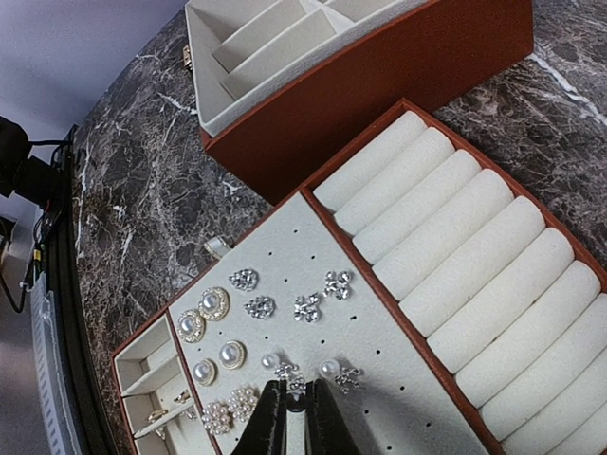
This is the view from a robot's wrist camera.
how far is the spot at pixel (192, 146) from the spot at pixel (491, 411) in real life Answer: roughly 9.8 in
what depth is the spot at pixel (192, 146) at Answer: roughly 9.5 in
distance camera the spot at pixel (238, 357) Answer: roughly 4.7 in
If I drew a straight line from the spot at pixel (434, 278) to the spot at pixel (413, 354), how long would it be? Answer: roughly 1.0 in
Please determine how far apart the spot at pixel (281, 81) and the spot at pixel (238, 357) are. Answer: roughly 4.3 in
